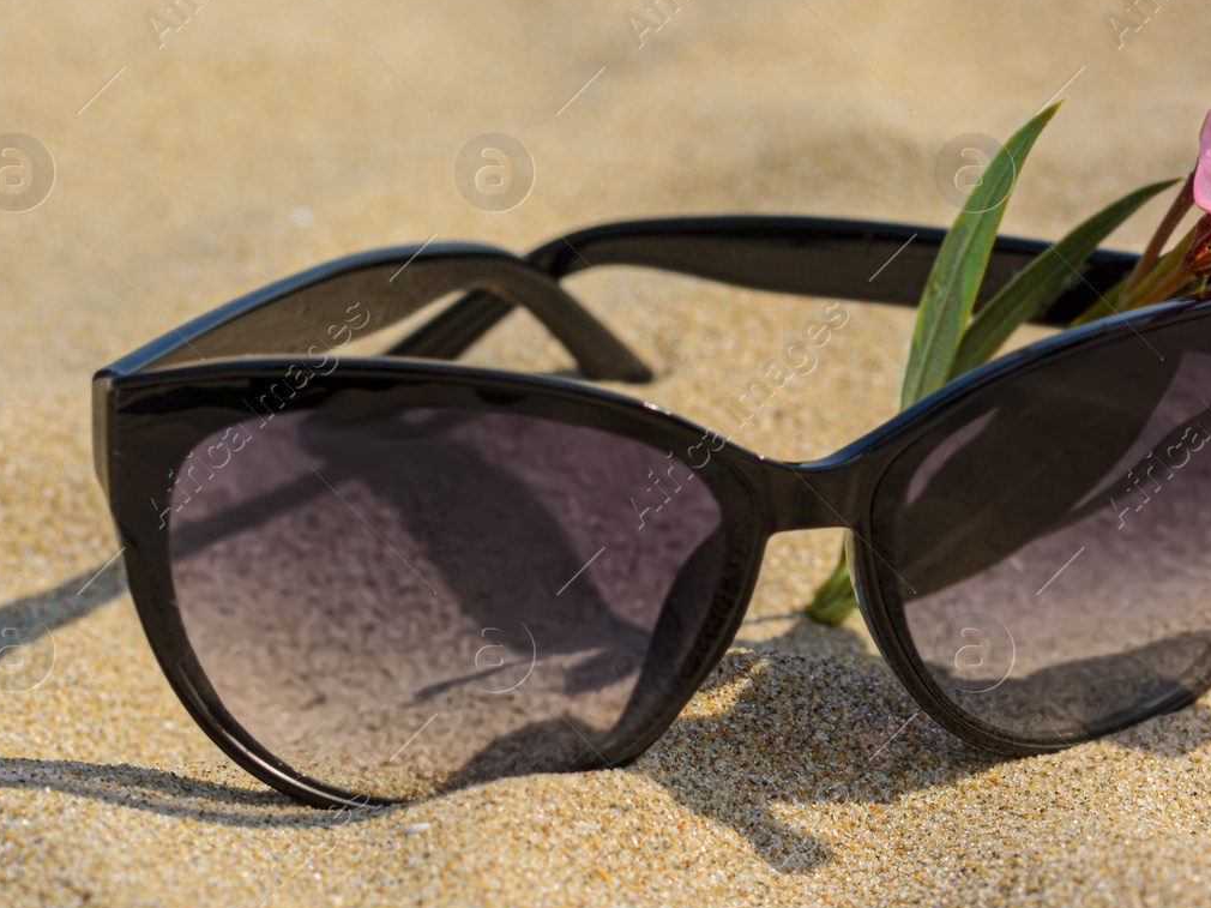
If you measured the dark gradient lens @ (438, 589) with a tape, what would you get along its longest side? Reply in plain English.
Estimated 62 millimetres.
